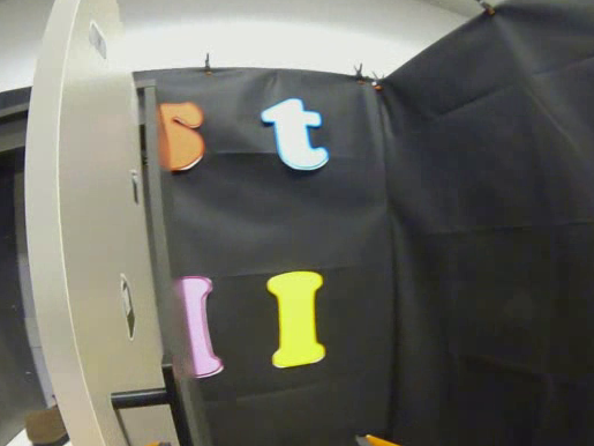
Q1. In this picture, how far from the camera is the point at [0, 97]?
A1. approximately 0.780 m

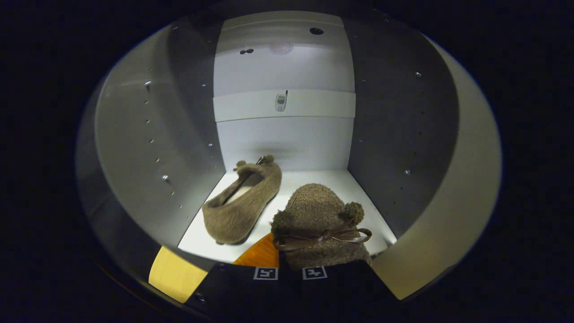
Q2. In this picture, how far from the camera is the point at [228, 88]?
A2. approximately 0.270 m

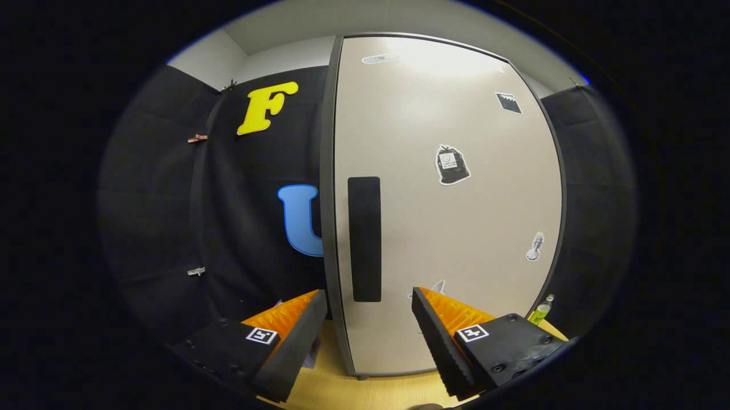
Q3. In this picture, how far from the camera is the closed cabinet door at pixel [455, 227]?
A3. approximately 0.195 m

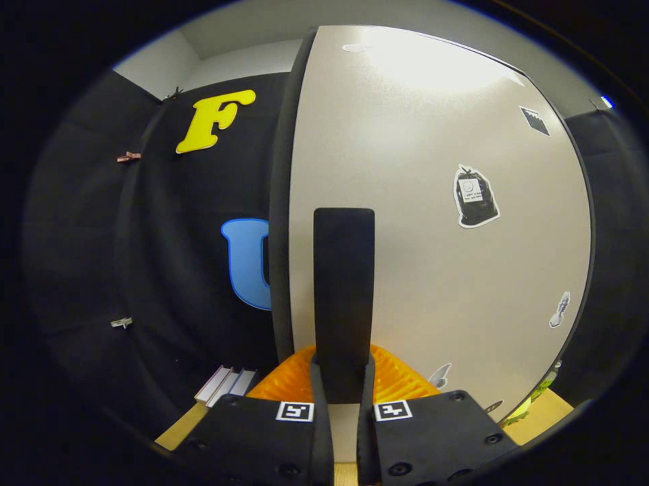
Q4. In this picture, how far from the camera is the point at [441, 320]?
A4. approximately 0.137 m

